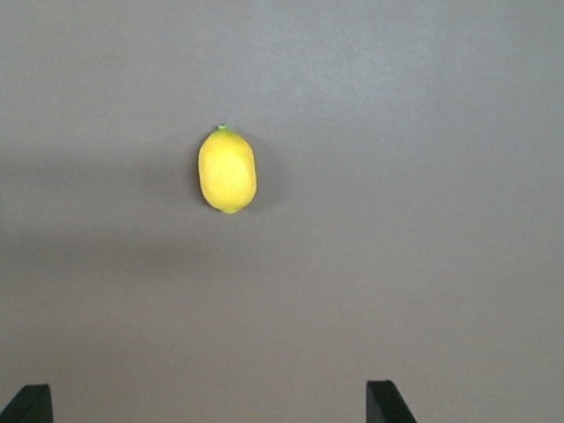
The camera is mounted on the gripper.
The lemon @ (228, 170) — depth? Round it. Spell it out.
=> Fifty-four centimetres
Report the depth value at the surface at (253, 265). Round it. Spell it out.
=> Sixty-two centimetres
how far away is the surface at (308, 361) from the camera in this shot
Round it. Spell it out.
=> Sixty-five centimetres
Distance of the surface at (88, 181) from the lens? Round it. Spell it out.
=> Fifty-eight centimetres
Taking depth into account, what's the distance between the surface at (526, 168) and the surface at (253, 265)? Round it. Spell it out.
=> Thirty-three centimetres
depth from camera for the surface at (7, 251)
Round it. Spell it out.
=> Fifty-nine centimetres
